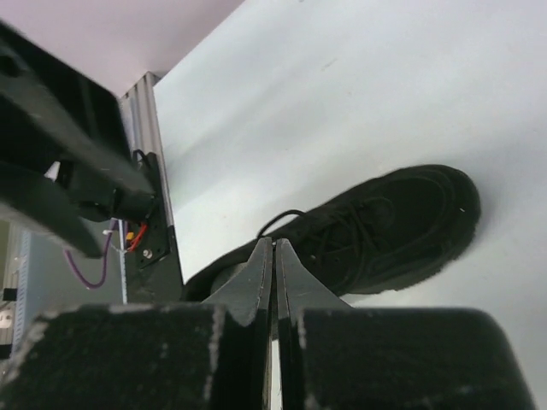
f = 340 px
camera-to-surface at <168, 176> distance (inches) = 22.0
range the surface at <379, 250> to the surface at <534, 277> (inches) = 4.9
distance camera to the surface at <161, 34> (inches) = 24.6
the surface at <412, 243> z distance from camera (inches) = 10.1
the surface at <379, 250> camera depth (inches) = 10.2
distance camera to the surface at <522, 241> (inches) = 10.6
